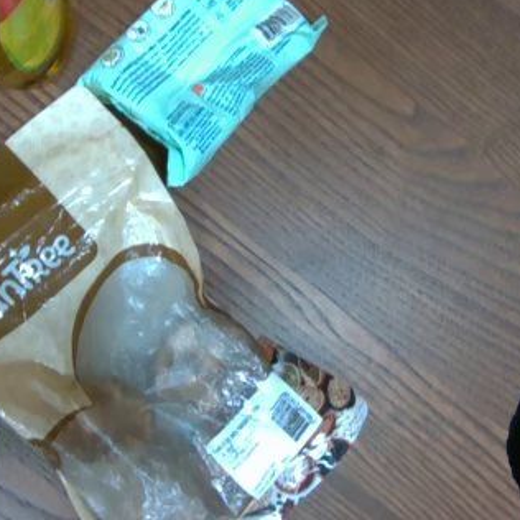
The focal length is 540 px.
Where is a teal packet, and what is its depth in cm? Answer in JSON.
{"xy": [185, 74], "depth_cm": 27.0}
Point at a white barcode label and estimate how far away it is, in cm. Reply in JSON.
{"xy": [283, 20], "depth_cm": 28.5}
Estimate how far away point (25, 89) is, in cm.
28.4
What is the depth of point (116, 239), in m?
0.240
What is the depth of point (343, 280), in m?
0.298
